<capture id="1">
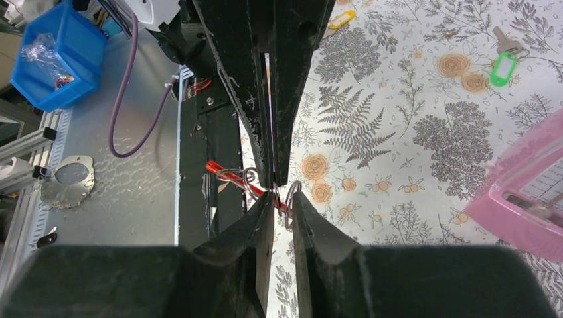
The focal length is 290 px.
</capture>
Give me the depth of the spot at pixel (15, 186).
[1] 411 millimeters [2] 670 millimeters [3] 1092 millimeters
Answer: [2] 670 millimeters
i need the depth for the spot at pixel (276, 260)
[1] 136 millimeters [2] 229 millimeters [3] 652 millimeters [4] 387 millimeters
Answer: [4] 387 millimeters
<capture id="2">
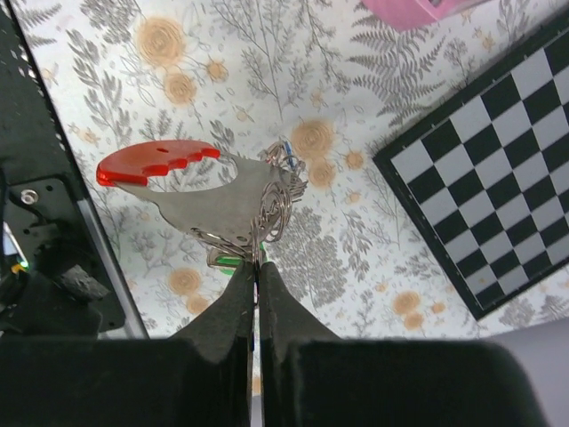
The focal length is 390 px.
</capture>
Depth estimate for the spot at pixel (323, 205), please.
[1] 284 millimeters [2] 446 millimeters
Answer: [2] 446 millimeters
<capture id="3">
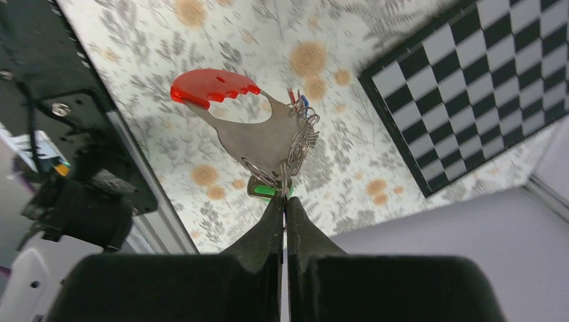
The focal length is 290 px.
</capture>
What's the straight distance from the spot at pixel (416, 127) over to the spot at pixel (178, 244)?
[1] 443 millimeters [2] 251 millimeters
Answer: [1] 443 millimeters
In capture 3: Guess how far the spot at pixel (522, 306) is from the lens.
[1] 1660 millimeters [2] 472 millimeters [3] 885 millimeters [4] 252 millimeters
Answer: [2] 472 millimeters
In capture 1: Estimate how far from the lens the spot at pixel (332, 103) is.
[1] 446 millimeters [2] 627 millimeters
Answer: [1] 446 millimeters
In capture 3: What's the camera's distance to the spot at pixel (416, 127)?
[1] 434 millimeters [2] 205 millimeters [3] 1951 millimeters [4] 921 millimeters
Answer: [1] 434 millimeters
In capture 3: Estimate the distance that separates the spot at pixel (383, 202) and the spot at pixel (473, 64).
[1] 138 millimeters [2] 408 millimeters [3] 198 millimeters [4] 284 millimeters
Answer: [4] 284 millimeters
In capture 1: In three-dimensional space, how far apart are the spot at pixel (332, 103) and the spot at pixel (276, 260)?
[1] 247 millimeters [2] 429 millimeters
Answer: [1] 247 millimeters
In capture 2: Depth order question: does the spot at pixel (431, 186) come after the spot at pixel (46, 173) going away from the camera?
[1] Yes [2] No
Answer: [1] Yes
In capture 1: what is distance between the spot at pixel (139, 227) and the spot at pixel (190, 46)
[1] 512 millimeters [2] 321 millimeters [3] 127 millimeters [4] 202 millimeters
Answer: [2] 321 millimeters
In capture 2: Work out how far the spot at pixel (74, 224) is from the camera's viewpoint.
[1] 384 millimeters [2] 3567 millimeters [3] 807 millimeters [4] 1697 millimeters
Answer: [1] 384 millimeters
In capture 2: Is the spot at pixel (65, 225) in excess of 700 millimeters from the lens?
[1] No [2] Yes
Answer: [1] No
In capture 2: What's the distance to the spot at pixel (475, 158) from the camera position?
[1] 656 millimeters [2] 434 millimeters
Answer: [2] 434 millimeters
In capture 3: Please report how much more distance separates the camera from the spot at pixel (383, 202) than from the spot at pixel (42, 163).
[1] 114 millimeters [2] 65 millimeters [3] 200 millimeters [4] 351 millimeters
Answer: [3] 200 millimeters
